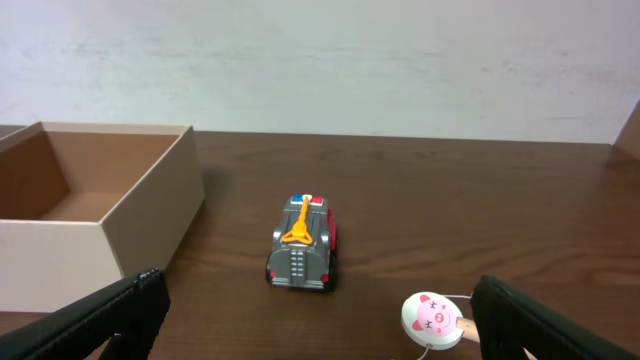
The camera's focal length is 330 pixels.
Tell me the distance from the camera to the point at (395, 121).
About 61.0 centimeters.
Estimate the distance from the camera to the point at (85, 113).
About 60.9 centimeters.
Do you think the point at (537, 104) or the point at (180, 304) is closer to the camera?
The point at (180, 304).
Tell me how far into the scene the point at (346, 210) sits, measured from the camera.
About 41.5 centimeters.
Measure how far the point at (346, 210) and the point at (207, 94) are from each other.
About 35.0 centimeters.
